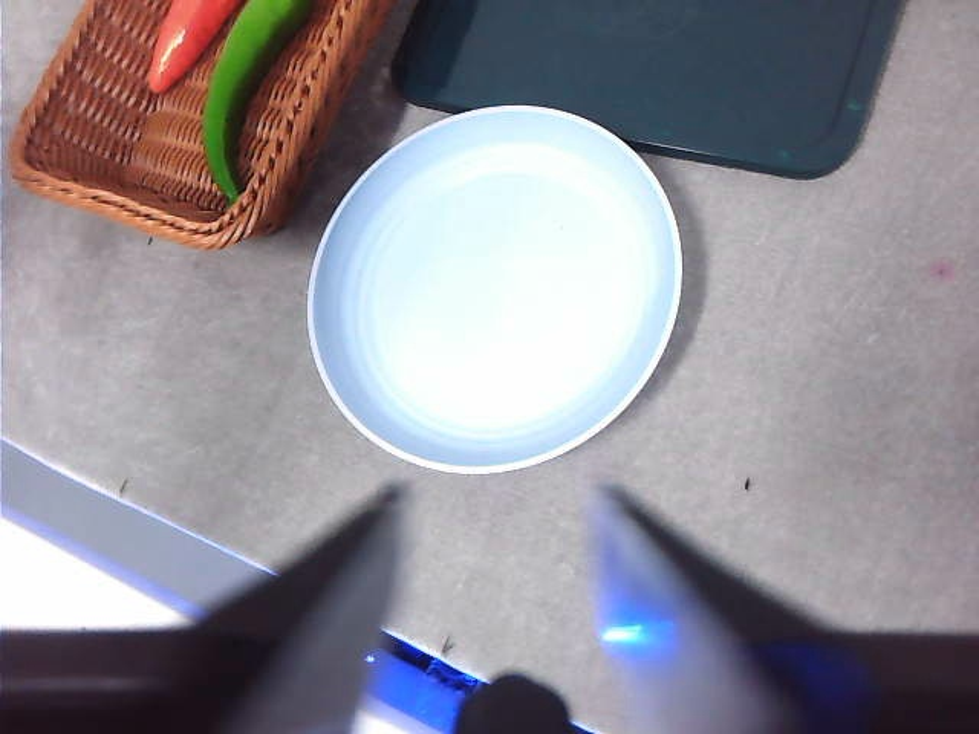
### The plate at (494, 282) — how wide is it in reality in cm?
about 19.9 centimeters

